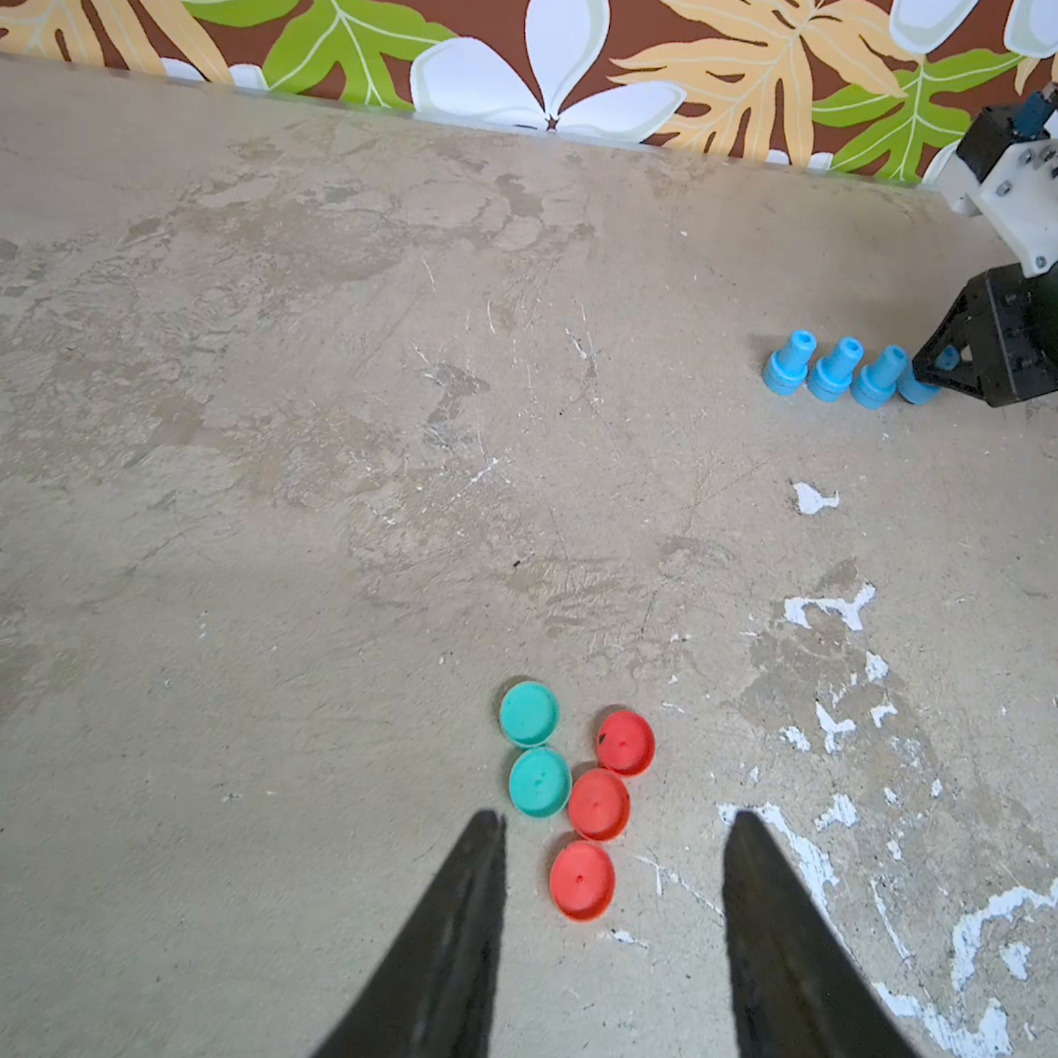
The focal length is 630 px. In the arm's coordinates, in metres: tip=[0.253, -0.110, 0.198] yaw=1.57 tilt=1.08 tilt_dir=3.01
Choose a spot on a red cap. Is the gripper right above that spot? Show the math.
Red cap: at (581, 882)
Spot straight below the gripper: (507, 913)
Error right in the picture ~ 0.028 m
Error up in the picture ~ 0.010 m
Picture right, in the arm's axes = (cos(yaw), sin(yaw)) = (cos(1.57), sin(1.57)) = (0.001, 1.000)
Picture up, in the arm's axes = (-sin(yaw), cos(yaw)) = (-1.000, 0.001)
Move = error right * picture right + error up * picture up = 0.028 * (0.001, 1.000) + 0.010 * (-1.000, 0.001) = (-0.010, 0.028) m
New position = tip + move = (0.253, -0.110) + (-0.010, 0.028) = (0.243, -0.082) m
Length of the move = sqrt((-0.010)**2 + 0.028**2) = 0.030 m
Lined up (within 0.02 m)? 0.030 >= 0.02, so no
